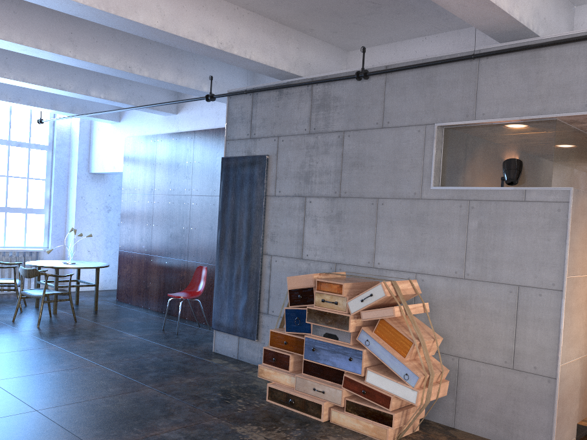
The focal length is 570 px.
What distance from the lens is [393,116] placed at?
559cm

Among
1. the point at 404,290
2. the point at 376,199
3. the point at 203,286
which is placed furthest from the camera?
the point at 203,286

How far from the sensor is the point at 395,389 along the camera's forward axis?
455 centimetres

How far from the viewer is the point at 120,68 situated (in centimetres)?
723

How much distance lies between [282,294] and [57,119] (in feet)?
21.3

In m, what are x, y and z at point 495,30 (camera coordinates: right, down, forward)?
(1.71, -1.61, 4.80)

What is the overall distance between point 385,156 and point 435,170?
59 centimetres

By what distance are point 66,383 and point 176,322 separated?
11.6ft

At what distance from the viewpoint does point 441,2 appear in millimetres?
4331

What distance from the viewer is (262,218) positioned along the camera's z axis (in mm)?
6838

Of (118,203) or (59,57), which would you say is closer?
(59,57)

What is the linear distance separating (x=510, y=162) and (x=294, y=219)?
257 cm

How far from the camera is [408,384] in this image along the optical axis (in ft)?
14.7

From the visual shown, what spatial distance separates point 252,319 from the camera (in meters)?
6.88

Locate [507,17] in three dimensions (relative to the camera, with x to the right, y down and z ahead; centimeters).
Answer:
(170, -161, 451)

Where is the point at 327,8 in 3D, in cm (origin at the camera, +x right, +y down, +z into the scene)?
(36, -219, 600)

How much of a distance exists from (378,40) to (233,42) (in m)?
1.83

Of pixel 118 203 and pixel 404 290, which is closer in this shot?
pixel 404 290

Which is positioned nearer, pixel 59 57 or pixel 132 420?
pixel 132 420

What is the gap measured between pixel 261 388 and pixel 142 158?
619 cm

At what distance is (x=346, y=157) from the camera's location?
5.99 metres

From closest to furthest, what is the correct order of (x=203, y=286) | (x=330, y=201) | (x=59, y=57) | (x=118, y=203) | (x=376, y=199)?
(x=376, y=199) < (x=330, y=201) < (x=59, y=57) < (x=203, y=286) < (x=118, y=203)

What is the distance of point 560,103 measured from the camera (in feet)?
14.6
